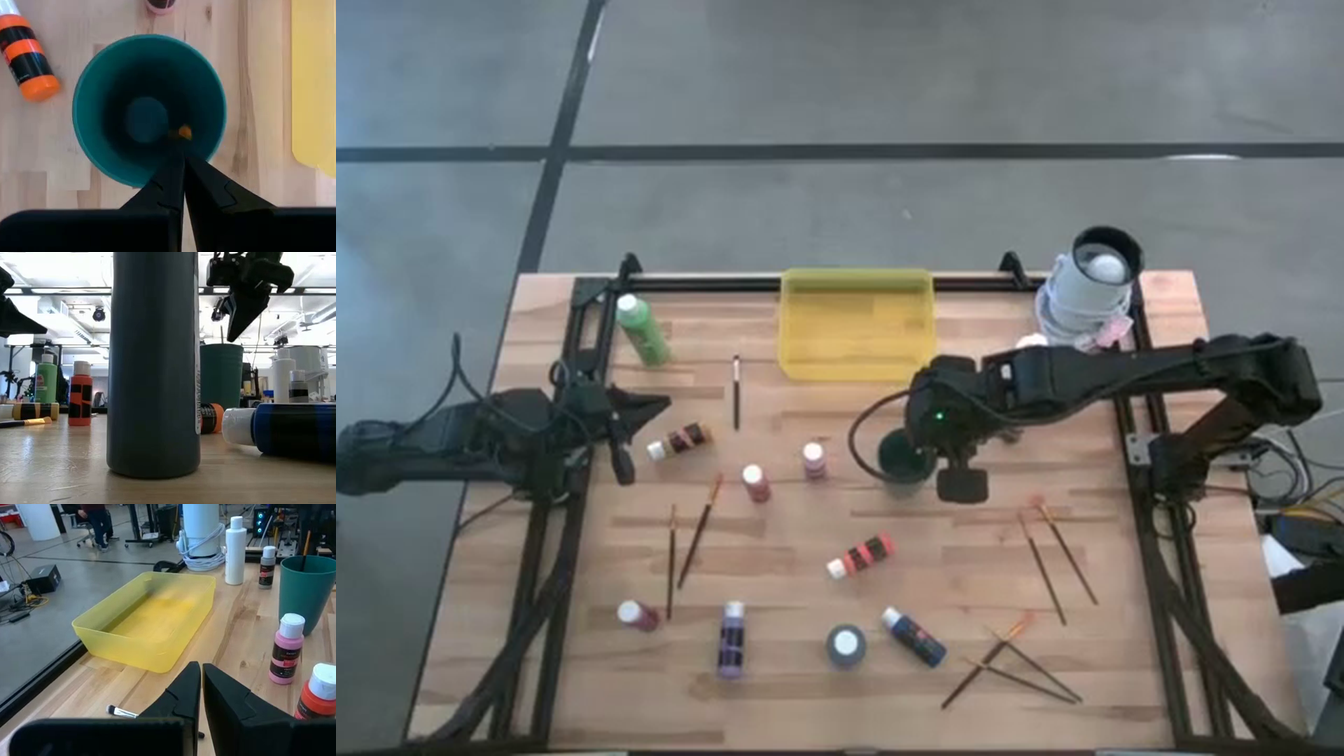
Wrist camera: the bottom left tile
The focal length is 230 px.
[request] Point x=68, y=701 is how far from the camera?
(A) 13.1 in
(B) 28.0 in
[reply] (A)
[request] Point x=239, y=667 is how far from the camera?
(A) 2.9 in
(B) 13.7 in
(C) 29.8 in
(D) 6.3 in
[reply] (B)
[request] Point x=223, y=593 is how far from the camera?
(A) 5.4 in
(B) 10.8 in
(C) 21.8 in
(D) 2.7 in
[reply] (C)
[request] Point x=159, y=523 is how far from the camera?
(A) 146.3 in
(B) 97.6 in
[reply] (A)
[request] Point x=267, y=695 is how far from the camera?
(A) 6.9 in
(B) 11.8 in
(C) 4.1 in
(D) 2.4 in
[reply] (B)
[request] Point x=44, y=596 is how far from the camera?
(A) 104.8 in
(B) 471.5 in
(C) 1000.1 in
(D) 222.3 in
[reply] (A)
